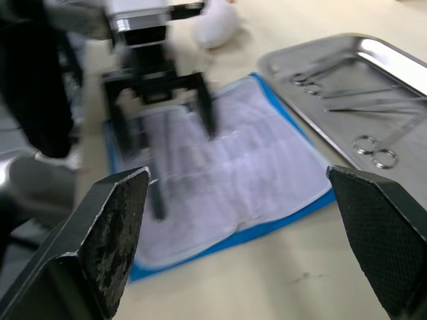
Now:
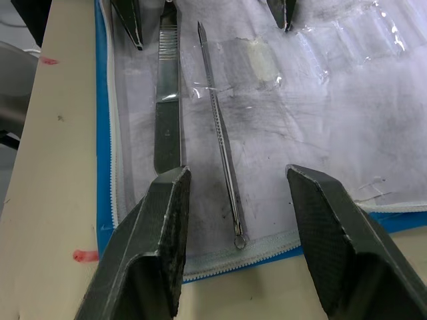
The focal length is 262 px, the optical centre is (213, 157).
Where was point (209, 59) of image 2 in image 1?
[170, 159]
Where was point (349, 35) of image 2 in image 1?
[241, 138]
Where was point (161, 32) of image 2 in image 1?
[143, 147]
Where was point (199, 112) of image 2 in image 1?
[167, 188]
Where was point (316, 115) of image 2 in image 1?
[227, 181]
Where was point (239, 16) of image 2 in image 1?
[184, 134]
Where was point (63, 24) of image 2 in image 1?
[87, 148]
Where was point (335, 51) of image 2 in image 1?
[235, 147]
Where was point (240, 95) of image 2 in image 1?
[188, 176]
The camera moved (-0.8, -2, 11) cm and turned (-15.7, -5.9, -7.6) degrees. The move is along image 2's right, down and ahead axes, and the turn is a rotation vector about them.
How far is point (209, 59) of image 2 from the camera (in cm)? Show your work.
Match in image 1: (170, 159)
Lens distortion: small
Corrected for the turn = (170, 159) rotated by (15.7, 5.9, 7.6) degrees = (201, 82)
Shift in y = 82 - 59 = 23 px
Pixels from centre = 82 - 157 = -75 px
Depth = (focal length * move down - pixels from centre * move ahead) / shift = (262 * (-2) - (-75) * 11) / 23 = (-524 - (-825)) / 23 = 301 / 23 = 13.1 cm
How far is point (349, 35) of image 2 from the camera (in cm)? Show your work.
Match in image 1: (241, 138)
Lens distortion: small
Corrected for the turn = (241, 138) rotated by (15.7, 5.9, 7.6) degrees = (279, 68)
Shift in x = 279 - 349 = -70 px
Pixels from centre = 279 - 213 = 66 px
Depth = (focal length * move right - pixels from centre * move ahead) / shift = (262 * (-0.8) - 66 * 11) / (-70) = (-209.6 - 726) / (-70) = -935.6 / (-70) = 13.4 cm
